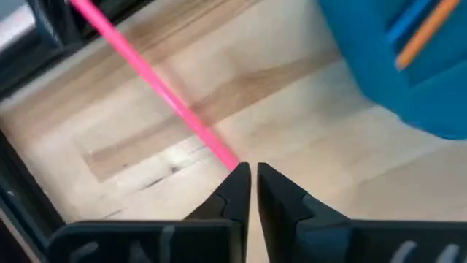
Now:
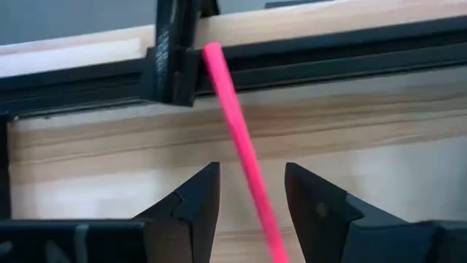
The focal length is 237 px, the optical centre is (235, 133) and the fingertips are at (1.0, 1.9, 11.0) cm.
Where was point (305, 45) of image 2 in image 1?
out of view
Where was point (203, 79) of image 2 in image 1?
[81, 22]
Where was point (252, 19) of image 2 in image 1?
out of view
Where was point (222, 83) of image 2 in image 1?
[97, 20]
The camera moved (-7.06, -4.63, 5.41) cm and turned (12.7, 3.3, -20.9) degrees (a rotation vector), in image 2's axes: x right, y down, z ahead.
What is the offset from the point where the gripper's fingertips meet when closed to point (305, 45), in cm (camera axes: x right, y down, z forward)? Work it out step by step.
Match in image 1: out of view, so can't triangulate
Estimated depth ≈ 11.1 cm
Right of the camera = (x − centre x) × depth ÷ focal length = (305 − 235) × 11.1 ÷ 237 = 3.3 cm
Down from the camera = (y − centre y) × depth ÷ focal length = (45 − 133) × 11.1 ÷ 237 = -4.1 cm
Offset = (right, down, depth) − fingertips = (3.3, -4.1, 11.1) − (1.0, 1.9, 11.0) = (2.3, -6.0, 0.1) cm
Would closing now pinch that exact spot? no
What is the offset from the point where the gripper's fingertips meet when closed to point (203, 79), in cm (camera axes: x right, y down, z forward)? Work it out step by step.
Match in image 1: (81, 22)
Lens distortion: small
Corrected for the turn = (81, 22) rotated by (-12.7, -3.3, 20.9) degrees = (116, 32)
Disparity in x = 116 − 203 = -87 px
Pixels from centre = 116 − 235 = -119 px
Depth = (focal length × move right − pixels from centre × move ahead) ÷ disparity = (237 × (-7.06) − (-119) × 5.41) ÷ (-87) = (-1673.22 − (-643.79)) ÷ (-87) = -1029.43 ÷ (-87) = 11.8 cm
Right of the camera = (x − centre x) × depth ÷ focal length = (203 − 235) × 11.8 ÷ 237 = -1.6 cm
Down from the camera = (y − centre y) × depth ÷ focal length = (79 − 133) × 11.8 ÷ 237 = -2.7 cm
Offset = (right, down, depth) − fingertips = (-1.6, -2.7, 11.8) − (1.0, 1.9, 11.0) = (-2.6, -4.6, 0.8) cm
Would closing now pinch that exact spot? no
